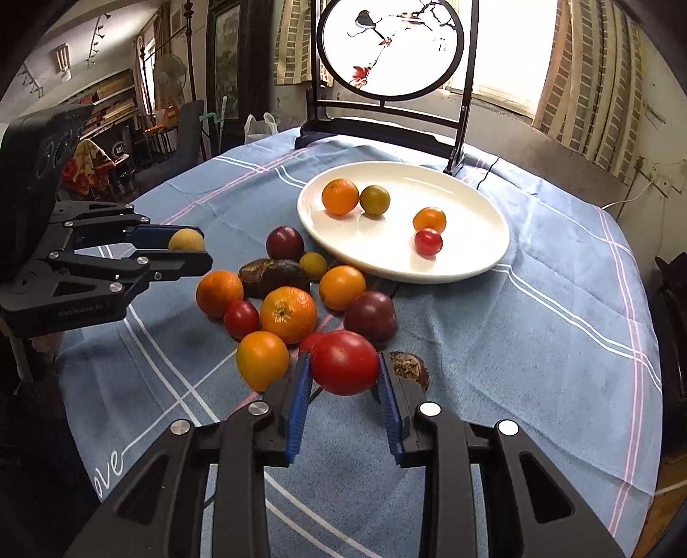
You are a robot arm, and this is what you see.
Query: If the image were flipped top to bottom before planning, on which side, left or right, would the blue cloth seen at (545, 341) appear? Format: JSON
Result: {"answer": "right"}
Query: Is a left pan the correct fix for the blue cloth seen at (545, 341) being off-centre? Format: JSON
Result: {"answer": "no"}
